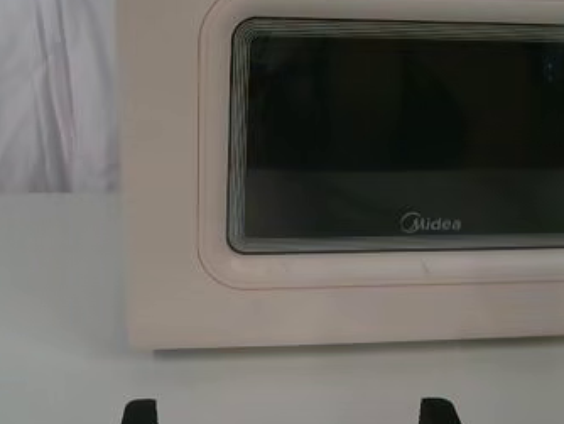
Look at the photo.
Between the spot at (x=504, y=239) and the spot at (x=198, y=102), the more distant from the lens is the spot at (x=504, y=239).
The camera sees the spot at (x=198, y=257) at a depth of 35.6 centimetres.
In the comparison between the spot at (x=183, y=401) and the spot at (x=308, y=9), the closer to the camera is the spot at (x=308, y=9).
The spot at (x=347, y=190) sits 36.1 centimetres from the camera.
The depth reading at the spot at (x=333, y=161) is 35.2 centimetres.
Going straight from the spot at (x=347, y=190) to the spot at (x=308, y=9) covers 9.9 centimetres.
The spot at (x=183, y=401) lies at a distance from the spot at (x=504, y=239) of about 20.3 centimetres.
